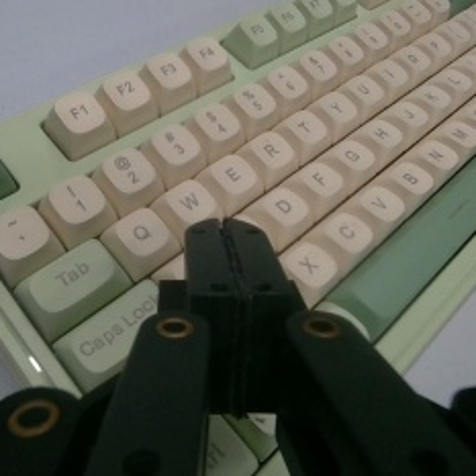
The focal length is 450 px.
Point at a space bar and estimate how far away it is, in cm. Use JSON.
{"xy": [389, 278], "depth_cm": 13.4}
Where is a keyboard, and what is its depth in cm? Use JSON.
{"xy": [372, 121], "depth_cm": 17.0}
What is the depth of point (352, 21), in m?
0.209
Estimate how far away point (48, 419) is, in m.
0.057
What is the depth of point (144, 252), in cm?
12.6
